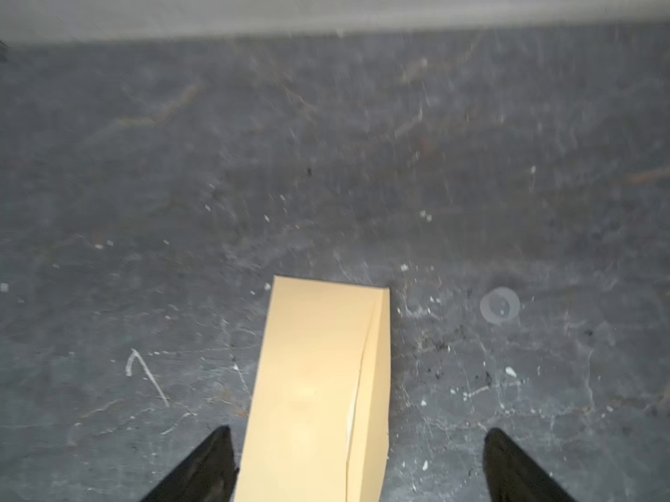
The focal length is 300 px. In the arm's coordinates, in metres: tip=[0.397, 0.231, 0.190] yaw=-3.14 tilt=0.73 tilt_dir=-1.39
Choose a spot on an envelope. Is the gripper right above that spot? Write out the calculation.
Envelope: at (316, 395)
Where the gripper would land: (389, 383)
Offset right in the image ≈ -0.067 m
Offset up in the image ≈ -0.010 m
Image right, in the arm's axes = (cos(yaw), sin(yaw)) = (cos(-3.14), sin(-3.14)) = (-1.000, -0.002)
Image up, in the arm's axes = (-sin(yaw), cos(yaw)) = (0.002, -1.000)
Move = offset right × image right + offset up × image up = -0.067 × (-1.000, -0.002) + (-0.010) × (0.002, -1.000) = (0.067, 0.010) m
Goal = tip + move = (0.397, 0.231) + (0.067, 0.010) = (0.464, 0.241) m
Length of the move = √(0.067² + 0.010²) = 0.068 m
Lined up (within 0.02 m)? 0.068 ≥ 0.02, so no
